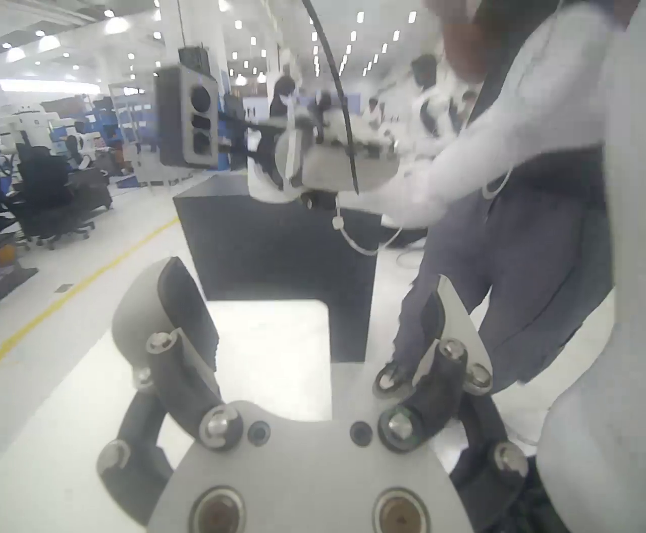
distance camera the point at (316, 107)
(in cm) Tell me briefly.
16.8 cm from the camera.

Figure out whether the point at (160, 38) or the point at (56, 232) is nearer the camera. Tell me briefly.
It looks like the point at (56, 232) is nearer.

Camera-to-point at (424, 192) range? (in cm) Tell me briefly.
About 41.6 cm from the camera.

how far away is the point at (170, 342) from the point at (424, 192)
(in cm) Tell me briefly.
44.4 cm or so.

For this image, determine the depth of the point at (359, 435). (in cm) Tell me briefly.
The point at (359, 435) sits about 5.7 cm away.

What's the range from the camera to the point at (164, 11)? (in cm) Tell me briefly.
445.5 cm, roughly.

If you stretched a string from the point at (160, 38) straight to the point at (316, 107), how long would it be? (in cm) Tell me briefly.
I'd say 770.6 cm.

